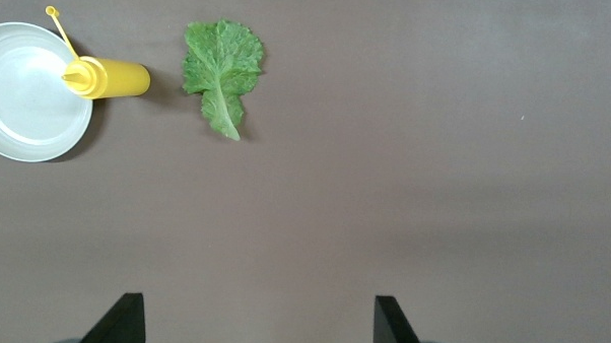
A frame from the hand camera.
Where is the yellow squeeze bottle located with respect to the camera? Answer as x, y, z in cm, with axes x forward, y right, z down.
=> (43.2, -21.6, -9.2)
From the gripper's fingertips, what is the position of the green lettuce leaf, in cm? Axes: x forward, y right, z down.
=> (38.8, -8.4, -19.0)
